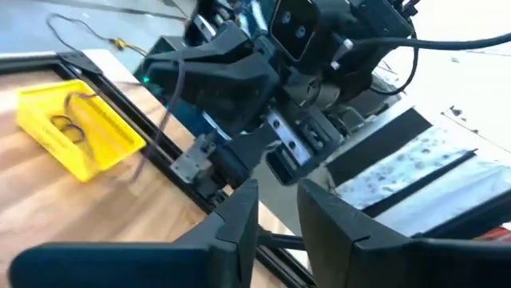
Left or right: which way must the jaws travel to line up with the yellow basket located at (114,141)?
Answer: Left, I think.
how far ahead along the gripper direction is the yellow basket located at (114,141)
Answer: 13.4 in.
